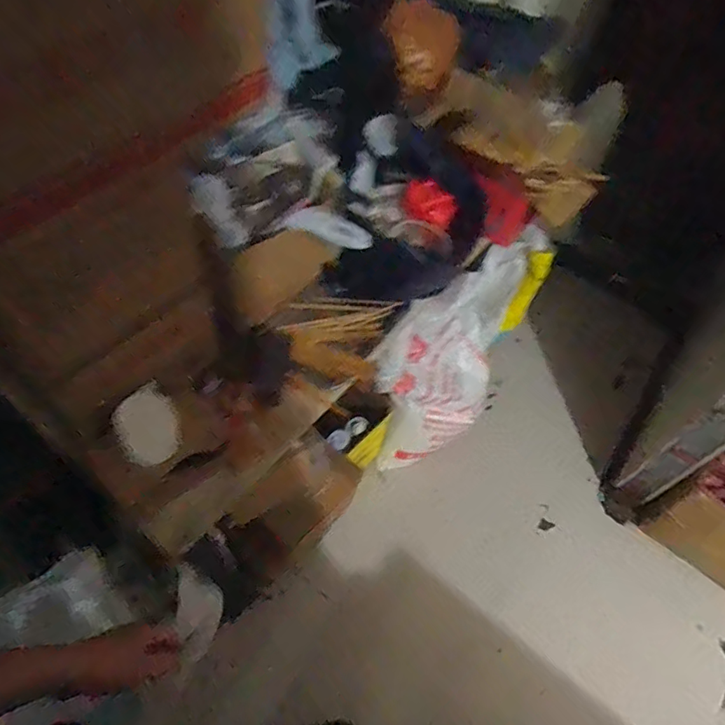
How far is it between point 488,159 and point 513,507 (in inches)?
45.60

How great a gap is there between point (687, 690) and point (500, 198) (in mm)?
1464

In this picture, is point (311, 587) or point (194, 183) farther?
point (311, 587)

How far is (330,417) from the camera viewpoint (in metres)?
1.434

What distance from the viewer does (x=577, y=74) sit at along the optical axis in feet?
6.065

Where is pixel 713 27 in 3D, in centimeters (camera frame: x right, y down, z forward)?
(123.6, -118.0, 178.7)

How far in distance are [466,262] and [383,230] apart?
0.207 m

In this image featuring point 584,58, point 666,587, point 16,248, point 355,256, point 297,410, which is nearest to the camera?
point 16,248

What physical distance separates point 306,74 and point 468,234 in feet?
1.529

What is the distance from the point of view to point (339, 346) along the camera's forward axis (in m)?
1.072

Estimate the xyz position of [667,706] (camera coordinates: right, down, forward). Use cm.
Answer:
(85.6, 96.7, 142.6)

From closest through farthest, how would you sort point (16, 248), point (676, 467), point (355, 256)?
point (16, 248), point (355, 256), point (676, 467)

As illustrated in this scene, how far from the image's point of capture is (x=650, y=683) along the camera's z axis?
4.811 feet

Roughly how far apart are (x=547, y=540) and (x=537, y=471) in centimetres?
23.1

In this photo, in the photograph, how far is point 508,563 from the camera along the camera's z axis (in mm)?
1653

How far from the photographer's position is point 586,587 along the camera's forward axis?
162.3 centimetres

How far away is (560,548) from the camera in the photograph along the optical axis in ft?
5.483

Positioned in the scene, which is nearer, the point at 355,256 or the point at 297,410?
the point at 297,410

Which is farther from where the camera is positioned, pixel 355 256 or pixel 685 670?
pixel 685 670

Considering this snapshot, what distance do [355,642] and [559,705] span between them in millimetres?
568

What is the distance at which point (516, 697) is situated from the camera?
1.399m

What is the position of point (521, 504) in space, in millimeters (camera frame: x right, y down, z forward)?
(546, 485, 1741)

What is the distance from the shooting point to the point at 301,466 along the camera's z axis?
1305 millimetres
